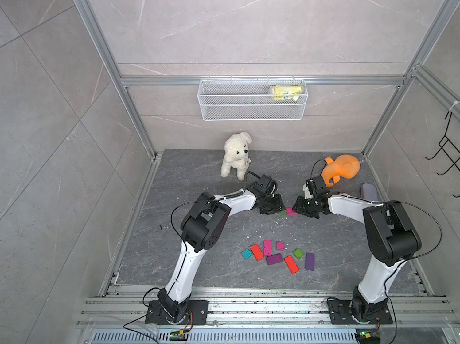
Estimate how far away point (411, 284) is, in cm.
81.1
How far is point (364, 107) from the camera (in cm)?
106.1
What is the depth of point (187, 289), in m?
0.647
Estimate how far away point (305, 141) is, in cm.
120.7
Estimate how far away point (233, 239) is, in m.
0.921
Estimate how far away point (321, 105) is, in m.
1.053
